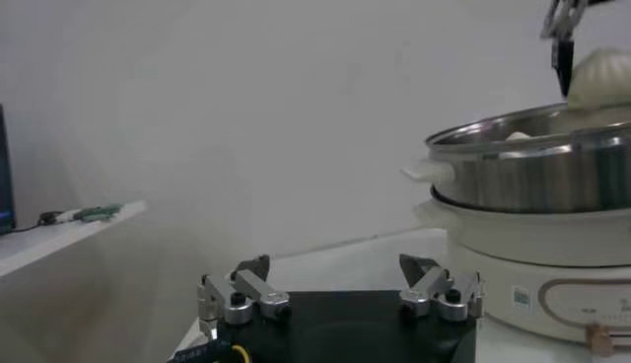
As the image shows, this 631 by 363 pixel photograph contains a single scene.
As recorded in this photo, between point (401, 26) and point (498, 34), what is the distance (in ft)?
0.640

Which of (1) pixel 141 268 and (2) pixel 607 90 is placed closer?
(2) pixel 607 90

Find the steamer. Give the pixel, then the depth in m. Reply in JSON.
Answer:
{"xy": [532, 222], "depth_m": 0.309}

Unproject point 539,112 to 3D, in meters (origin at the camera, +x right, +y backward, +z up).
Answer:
(0.344, -0.498, 0.111)

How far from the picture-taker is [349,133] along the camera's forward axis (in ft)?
2.250

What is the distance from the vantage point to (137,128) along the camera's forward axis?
0.694 meters

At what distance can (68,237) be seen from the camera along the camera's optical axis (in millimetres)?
463

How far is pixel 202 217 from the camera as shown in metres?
0.729

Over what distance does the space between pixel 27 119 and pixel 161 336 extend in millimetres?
578

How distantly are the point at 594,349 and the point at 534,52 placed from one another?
57.7cm

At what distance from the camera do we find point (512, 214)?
1.039 feet

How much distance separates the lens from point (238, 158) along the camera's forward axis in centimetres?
70.1

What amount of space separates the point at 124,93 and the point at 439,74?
0.658 m

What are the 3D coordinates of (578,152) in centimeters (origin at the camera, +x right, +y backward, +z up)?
(22.4, -27.6, 2.8)

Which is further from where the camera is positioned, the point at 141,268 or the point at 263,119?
the point at 141,268

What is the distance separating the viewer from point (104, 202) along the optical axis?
2.392 feet

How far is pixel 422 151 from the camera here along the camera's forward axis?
0.690 meters

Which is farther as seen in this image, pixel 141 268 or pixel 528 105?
pixel 141 268
